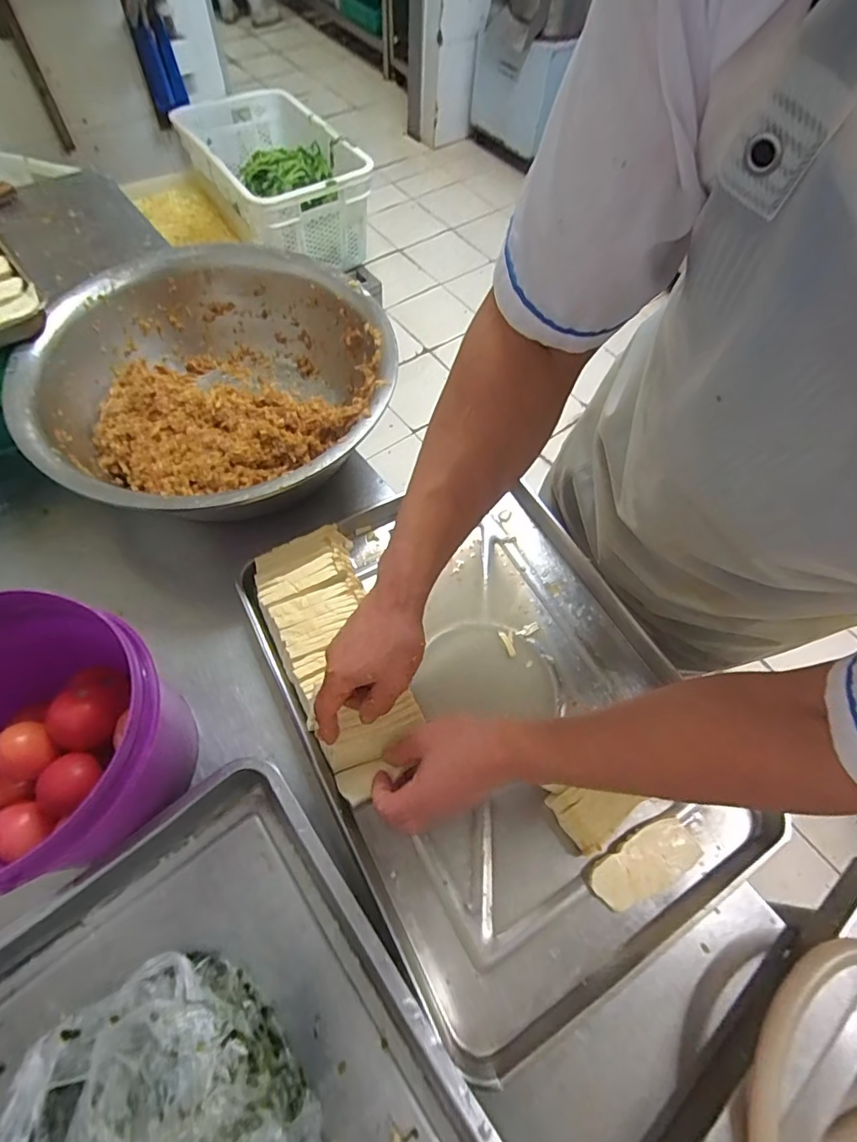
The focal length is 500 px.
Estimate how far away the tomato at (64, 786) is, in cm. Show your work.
Endpoints: (92, 754), (42, 811)
Real size: about 7.0 cm
Size in pixels = sqrt((92 - 42)^2 + (811 - 754)^2) = 76 px
Distance = focal length * real size / size in pixels = 500 * 7.0 / 76 = 46.1 cm
